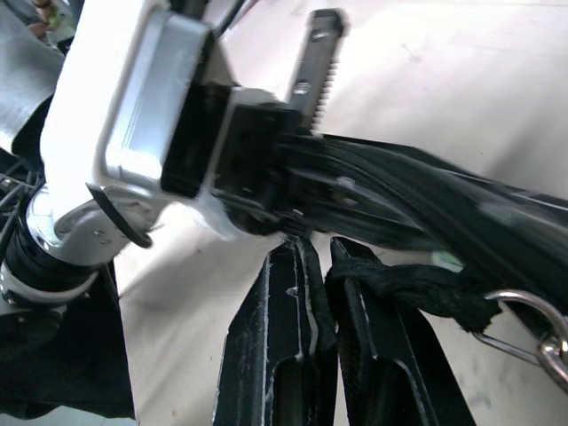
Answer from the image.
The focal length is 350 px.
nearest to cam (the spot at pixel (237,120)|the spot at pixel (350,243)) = The spot at pixel (350,243)
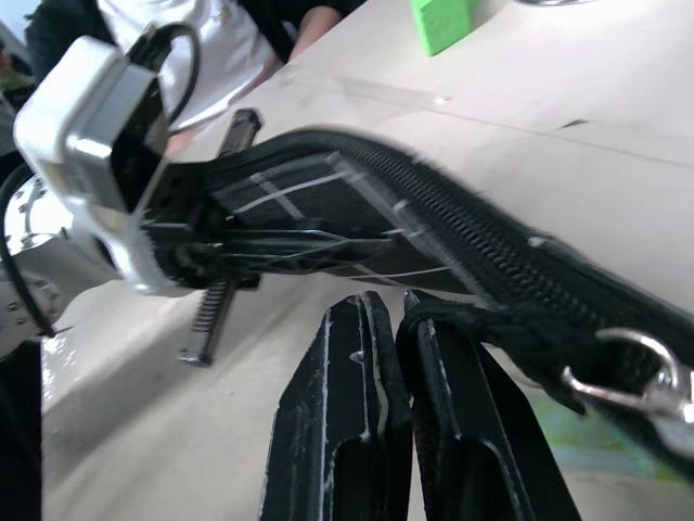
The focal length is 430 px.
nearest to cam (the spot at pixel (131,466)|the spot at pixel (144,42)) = The spot at pixel (144,42)
